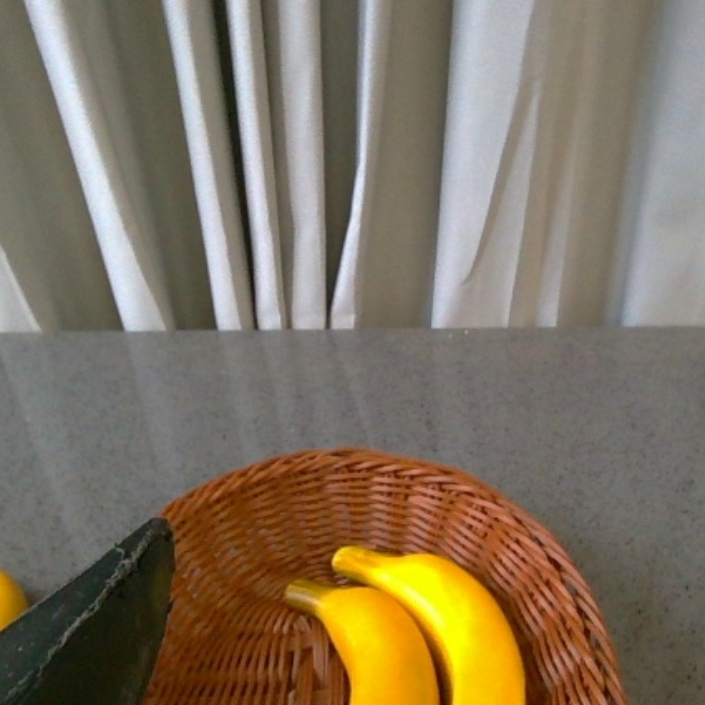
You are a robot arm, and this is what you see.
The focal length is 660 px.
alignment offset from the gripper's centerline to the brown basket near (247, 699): 7.6 centimeters left and 20.5 centimeters down.
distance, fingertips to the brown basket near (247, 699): 24.8 centimeters.
